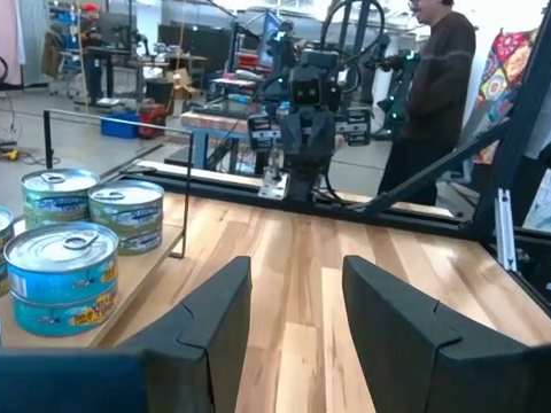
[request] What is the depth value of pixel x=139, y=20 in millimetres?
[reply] Relative to the camera, pixel x=139, y=20 sits at a depth of 4390 millimetres.
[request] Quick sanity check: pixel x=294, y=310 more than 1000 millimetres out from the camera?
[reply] No.
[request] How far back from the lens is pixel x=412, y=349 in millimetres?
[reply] The depth of pixel x=412, y=349 is 67 millimetres.
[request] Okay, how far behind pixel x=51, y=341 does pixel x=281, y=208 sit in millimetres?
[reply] Relative to pixel x=51, y=341, pixel x=281, y=208 is further back by 460 millimetres.
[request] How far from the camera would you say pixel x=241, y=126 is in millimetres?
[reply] Looking through the camera, pixel x=241, y=126 is about 1763 millimetres away.
